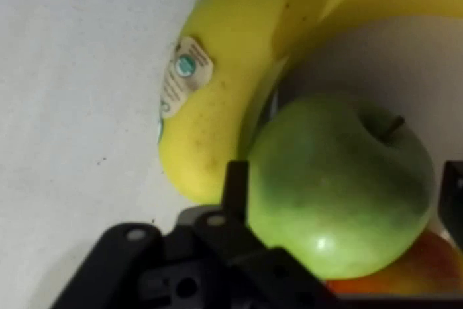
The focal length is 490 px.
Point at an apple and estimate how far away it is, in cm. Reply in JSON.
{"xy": [341, 178], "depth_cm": 15.6}
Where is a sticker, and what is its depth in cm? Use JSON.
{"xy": [188, 73], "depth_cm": 17.2}
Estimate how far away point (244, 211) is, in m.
0.131
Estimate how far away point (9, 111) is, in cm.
19.9
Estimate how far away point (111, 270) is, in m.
0.101
